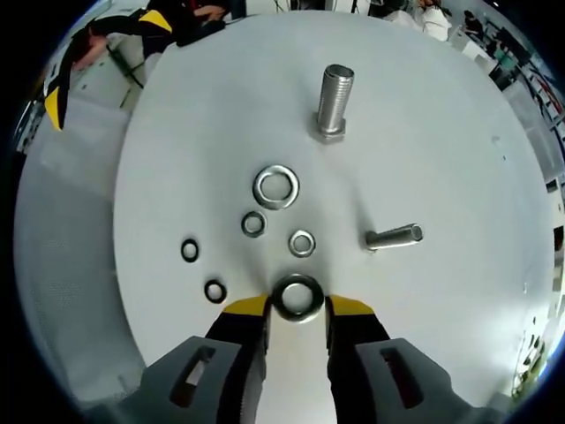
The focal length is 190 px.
Input: Pick the farther one: the point at (302, 276) or the thin small bolt at (394, 238).
Output: point at (302, 276)
Input: Based on this photo, what's the distance between the thin small bolt at (394, 238) and the large upright bolt at (334, 102)? In centimeters, please. Round it. Digits only.
Output: 9
Input: From the camera, how far is the large upright bolt at (334, 102)? In centimeters, please. Round it. Digits only.
Output: 10
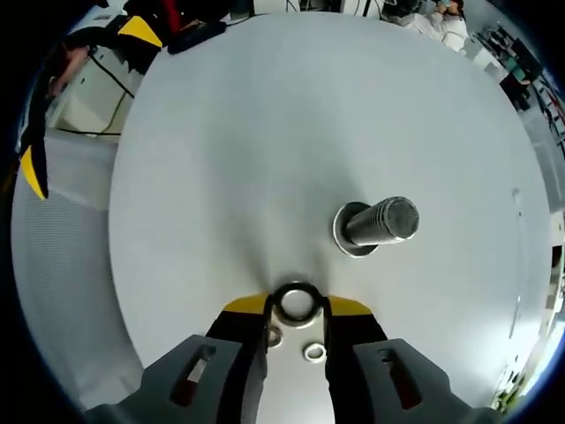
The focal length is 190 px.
Input: Pick the farther one: the upright large bolt at (380, 223) or the large washer at (296, 303).
Output: large washer
Input: Based on this photo, what's the distance between the point at (193, 222) and the upright large bolt at (380, 223)? In centimeters, please. Round it. Digits only.
Output: 13
Input: From the camera, how far is the point at (372, 272)? In centimeters, please. Round it. Digits only.
Output: 13
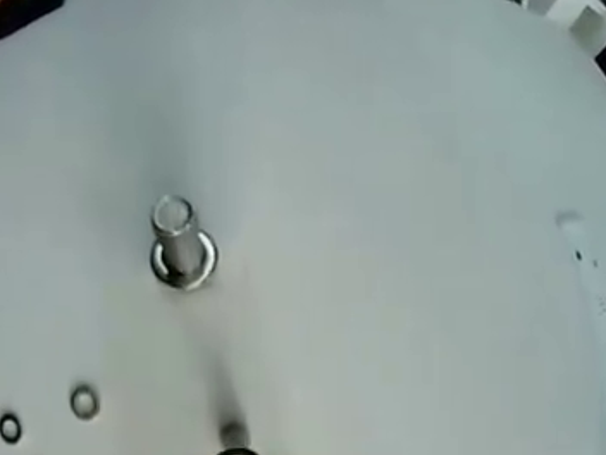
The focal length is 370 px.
Input: Pick the farther one: the large bolt at (178, 247) or the point at (171, 74).
Output: point at (171, 74)
Input: Based on this photo, what's the distance between the large bolt at (178, 247) and the table at (93, 102)? In centimeters, please. Round it. Digits only.
Output: 17
Input: From the camera, how far is the table at (93, 102)? In centimeters, please. Round it. Digits only.
Output: 24
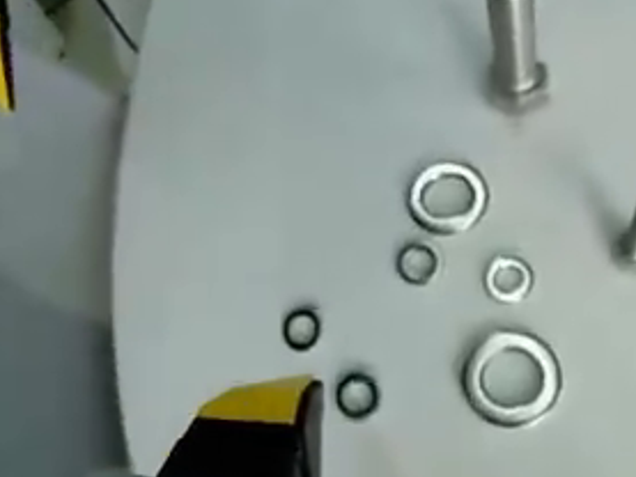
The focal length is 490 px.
Input: Pick the farther one: the large bolt at (515, 40) or the point at (258, 329).
Output: point at (258, 329)
Input: Based on this photo, what's the distance between the large bolt at (515, 40) and the point at (267, 331)? In centimeters, please. Round it. Digits only.
Output: 16
Input: From the camera, how far is the point at (274, 404)? In centimeters, please. Round it. Digits only.
Output: 10
